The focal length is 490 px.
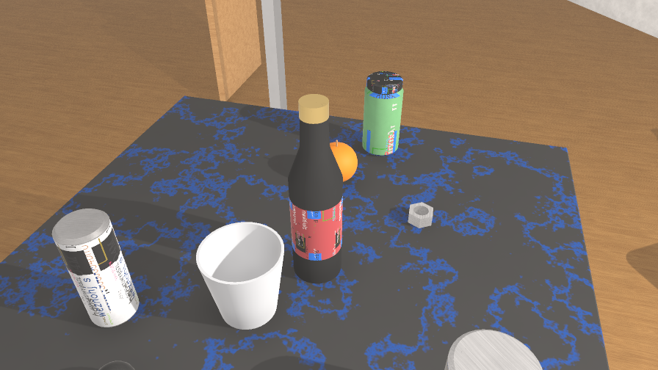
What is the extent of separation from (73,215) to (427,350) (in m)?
0.39

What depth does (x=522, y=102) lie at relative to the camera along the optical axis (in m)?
2.63

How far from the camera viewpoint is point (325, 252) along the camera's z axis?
57.0 centimetres

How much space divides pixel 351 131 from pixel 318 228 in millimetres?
371

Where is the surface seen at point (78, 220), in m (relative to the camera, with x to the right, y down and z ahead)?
(-0.248, 0.035, 0.489)

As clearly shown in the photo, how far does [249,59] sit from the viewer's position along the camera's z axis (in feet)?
9.29

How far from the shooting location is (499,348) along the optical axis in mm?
400

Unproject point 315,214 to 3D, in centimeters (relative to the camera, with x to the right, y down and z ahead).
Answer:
(-1.5, 3.2, 53.2)

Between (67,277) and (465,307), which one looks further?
(67,277)

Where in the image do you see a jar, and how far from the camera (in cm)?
[382,113], 76.3 cm

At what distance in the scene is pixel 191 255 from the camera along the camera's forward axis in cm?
63.7

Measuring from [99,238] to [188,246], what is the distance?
0.18 m

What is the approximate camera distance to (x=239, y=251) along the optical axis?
56.7 centimetres

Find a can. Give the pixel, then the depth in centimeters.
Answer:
(96, 266), 49.1 centimeters

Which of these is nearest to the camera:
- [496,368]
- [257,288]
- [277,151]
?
[496,368]

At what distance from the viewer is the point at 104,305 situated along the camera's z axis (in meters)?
0.52

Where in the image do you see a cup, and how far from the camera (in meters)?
(241, 263), 0.575 meters

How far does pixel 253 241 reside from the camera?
22.11 inches

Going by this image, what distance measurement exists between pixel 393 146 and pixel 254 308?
1.286 ft

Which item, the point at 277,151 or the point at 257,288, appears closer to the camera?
the point at 257,288

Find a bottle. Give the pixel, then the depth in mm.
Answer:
[316,196], 516 mm
